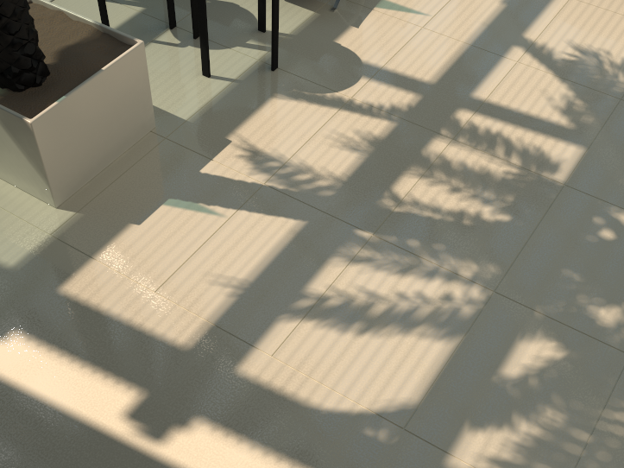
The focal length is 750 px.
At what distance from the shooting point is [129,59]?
4.91 m

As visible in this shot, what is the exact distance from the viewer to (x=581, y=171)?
531 centimetres

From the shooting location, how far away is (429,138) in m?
5.48

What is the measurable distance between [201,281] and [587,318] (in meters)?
2.25

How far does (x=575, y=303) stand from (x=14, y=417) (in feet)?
10.5

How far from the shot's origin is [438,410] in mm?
3884

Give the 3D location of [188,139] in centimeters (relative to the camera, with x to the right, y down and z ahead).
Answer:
(-85, -64, 535)

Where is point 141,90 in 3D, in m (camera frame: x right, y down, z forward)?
(-1.12, -0.93, 5.13)

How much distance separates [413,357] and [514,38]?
11.0ft

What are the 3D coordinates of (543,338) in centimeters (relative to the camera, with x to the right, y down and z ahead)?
(131, 59, 427)

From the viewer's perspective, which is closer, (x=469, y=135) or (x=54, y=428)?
(x=54, y=428)

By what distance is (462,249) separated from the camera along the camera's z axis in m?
4.73

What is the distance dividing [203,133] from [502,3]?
297 centimetres

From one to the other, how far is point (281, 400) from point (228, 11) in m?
3.78

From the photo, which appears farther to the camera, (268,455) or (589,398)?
(589,398)

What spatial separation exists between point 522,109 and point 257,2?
7.82 ft

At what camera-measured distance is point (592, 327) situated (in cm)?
434

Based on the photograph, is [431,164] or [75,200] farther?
[431,164]

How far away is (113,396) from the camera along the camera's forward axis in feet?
12.6

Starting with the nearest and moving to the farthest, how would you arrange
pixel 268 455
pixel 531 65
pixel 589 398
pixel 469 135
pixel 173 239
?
pixel 268 455 → pixel 589 398 → pixel 173 239 → pixel 469 135 → pixel 531 65

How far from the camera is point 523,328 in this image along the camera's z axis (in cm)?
431

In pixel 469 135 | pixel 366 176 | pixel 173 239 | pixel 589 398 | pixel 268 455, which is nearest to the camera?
pixel 268 455

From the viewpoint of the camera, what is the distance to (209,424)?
3.75 metres
